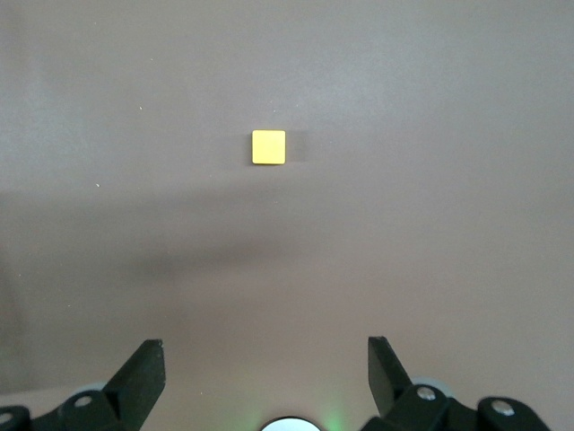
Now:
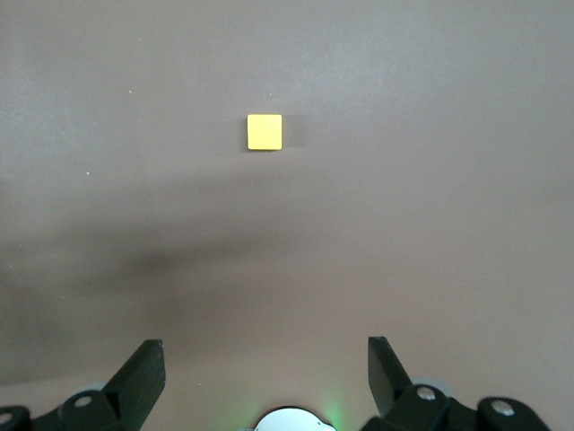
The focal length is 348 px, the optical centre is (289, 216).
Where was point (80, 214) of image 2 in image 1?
[88, 224]
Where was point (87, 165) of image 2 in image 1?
[97, 177]
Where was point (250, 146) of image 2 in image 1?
[255, 161]
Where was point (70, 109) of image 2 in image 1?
[82, 124]
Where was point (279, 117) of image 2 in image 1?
[282, 133]
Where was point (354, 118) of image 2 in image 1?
[354, 134]
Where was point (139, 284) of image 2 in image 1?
[144, 293]
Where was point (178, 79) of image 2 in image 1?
[186, 96]
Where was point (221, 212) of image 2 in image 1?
[225, 223]
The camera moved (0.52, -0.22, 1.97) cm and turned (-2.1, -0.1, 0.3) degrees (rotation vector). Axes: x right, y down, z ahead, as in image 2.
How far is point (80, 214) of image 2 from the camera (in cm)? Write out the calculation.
Match in image 1: (88, 224)
Lens distortion: small
Without the rotation = (88, 224) rotated by (2.1, 0.1, -0.3) degrees = (89, 212)
Shift in x = 89 - 80 = 9 px, too small to triangulate
Depth by eye ~ 58.1 cm
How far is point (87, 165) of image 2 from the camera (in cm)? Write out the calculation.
Match in image 1: (97, 177)
Lens distortion: small
Without the rotation = (97, 177) rotated by (2.1, 0.1, -0.3) degrees = (97, 165)
Shift in x = 97 - 87 = 10 px
Pixels from centre = 97 - 289 = -192 px
Depth = (focal length * move right - pixels from centre * move ahead) / shift = (348 * 0.52 - (-192) * 1.97) / 10 = (180.96 - (-378.24)) / 10 = 559.2 / 10 = 55.9 cm
